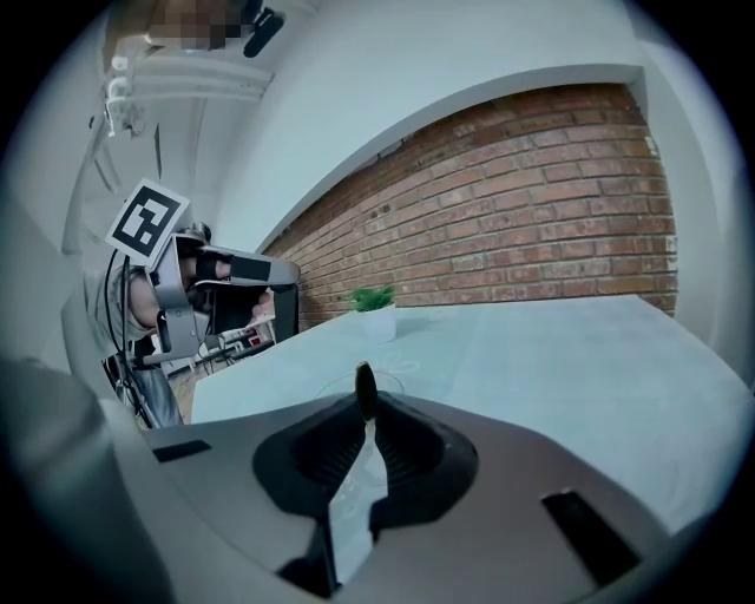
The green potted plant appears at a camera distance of 45 cm.
